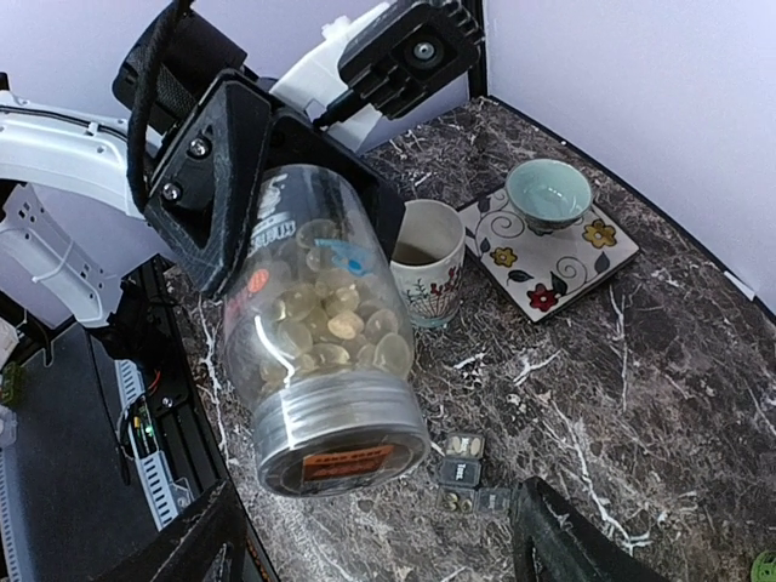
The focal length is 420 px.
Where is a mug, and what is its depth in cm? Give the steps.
Location: (424, 249)
Edges: (421, 326), (433, 200)
Size in pixels = √((433 - 421)² + (326 - 200)²) = 127 px
Real size ≈ 14.9 cm
Depth = focal length × real size / size in pixels = 420 × 14.9 / 127 = 49.3 cm
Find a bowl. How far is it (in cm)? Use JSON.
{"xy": [548, 190], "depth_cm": 53.3}
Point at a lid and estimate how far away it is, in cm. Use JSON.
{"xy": [341, 433], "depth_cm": 7.6}
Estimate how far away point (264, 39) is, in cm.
53.4
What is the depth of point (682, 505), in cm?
32.5
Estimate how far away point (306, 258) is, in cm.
9.9
